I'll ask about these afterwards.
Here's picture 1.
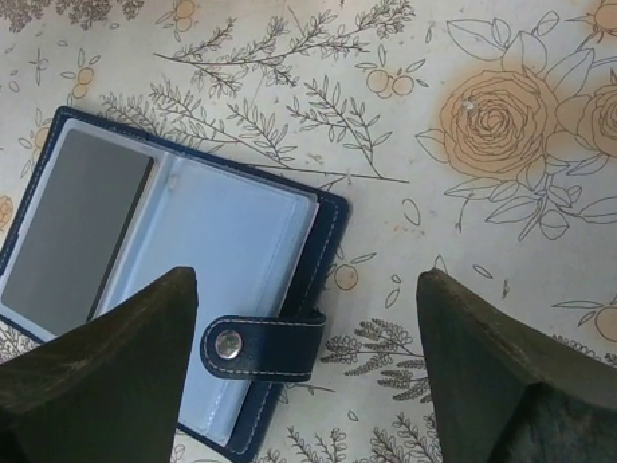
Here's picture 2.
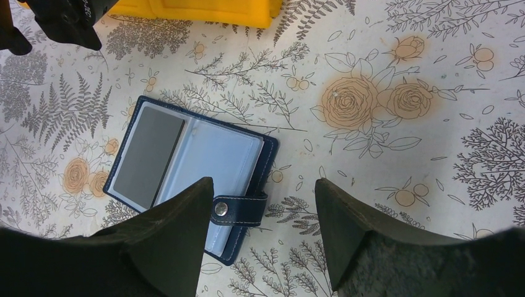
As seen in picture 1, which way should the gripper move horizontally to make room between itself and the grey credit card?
right

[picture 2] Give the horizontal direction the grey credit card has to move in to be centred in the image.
right

